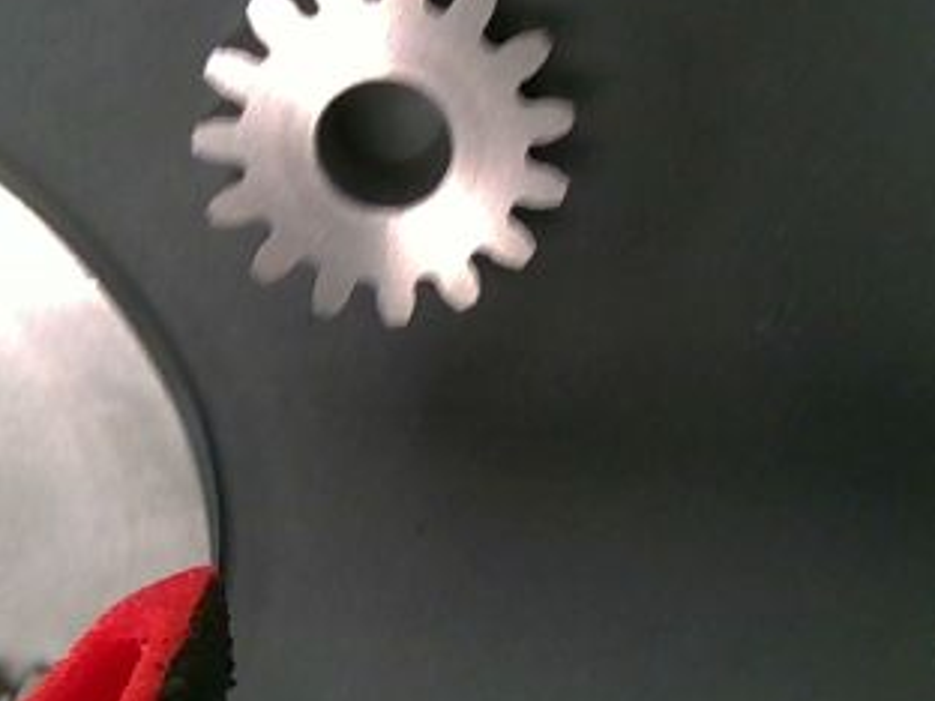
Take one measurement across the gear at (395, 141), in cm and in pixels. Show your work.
Real size ~ 3.7 cm
Endpoints: (228, 49), (519, 209)
Apparent size = sqrt((519 - 228)**2 + (209 - 49)**2) = 332 px
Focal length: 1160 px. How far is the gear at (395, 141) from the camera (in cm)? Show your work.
Depth = focal length * real size / apparent size = 1160 * 3.7 / 332 = 12.9 cm
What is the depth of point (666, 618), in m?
0.182
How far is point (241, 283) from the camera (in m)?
0.158
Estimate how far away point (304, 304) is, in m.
0.160
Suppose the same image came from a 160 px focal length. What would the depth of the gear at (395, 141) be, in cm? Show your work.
Depth = focal length * real size / apparent size = 160 * 3.7 / 332 = 1.8 cm
